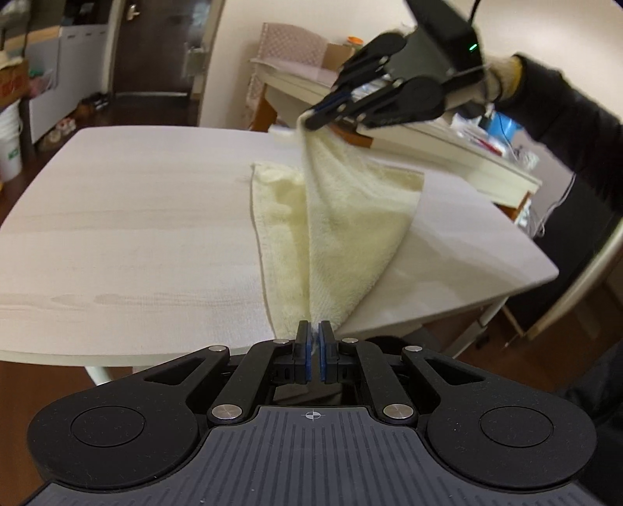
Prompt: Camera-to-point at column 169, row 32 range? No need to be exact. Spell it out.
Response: two hundred eight centimetres

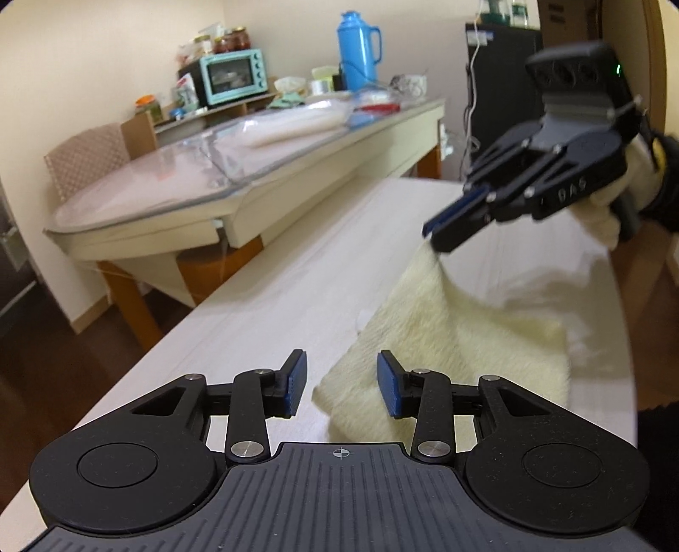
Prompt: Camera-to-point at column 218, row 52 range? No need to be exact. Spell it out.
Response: one hundred thirty-three centimetres

